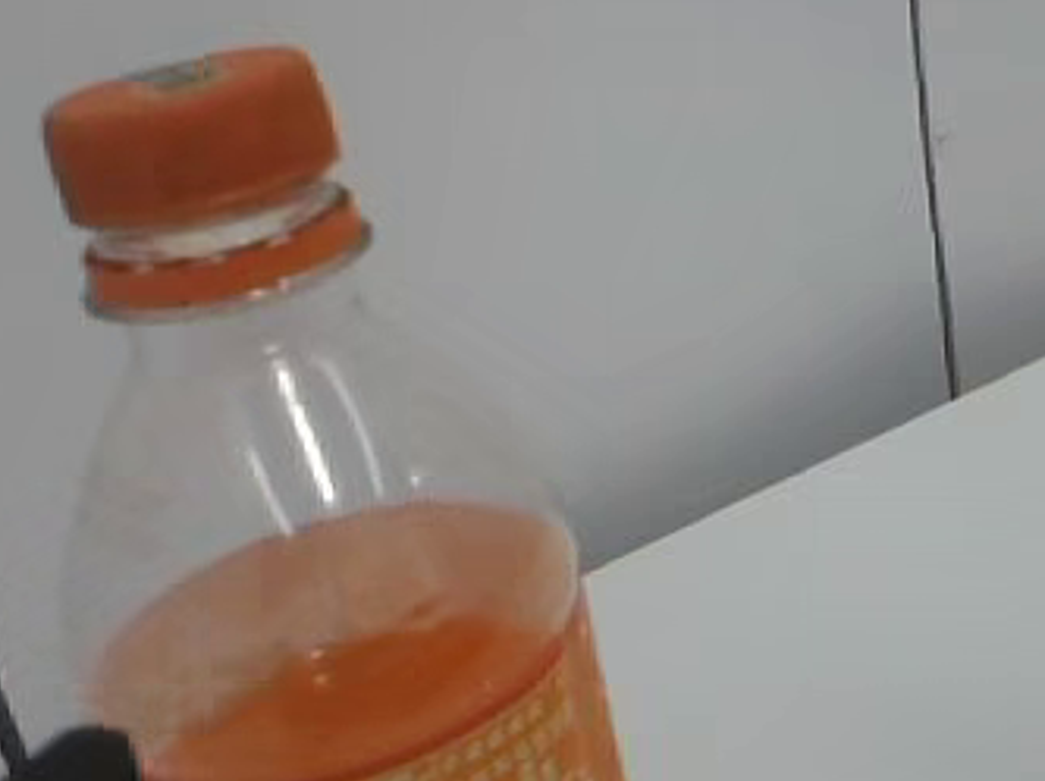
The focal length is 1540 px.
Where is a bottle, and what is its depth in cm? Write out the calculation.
Location: (324, 603)
Edge pixels: (90, 703), (580, 591)
Size in pixels = √((580 − 90)² + (703 − 591)²) = 503 px
Physical size ≈ 5.7 cm
Depth = focal length × physical size ÷ size in pixels = 1540 × 5.7 ÷ 503 = 17.5 cm
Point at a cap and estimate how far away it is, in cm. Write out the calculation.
Location: (211, 136)
Edge pixels: (57, 176), (328, 108)
Size in pixels = √((328 − 57)² + (176 − 108)²) = 279 px
Physical size ≈ 2.9 cm
Depth = focal length × physical size ÷ size in pixels = 1540 × 2.9 ÷ 279 = 16.0 cm
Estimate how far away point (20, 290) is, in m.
0.431
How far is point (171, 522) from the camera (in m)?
0.168
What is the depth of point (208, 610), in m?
0.166
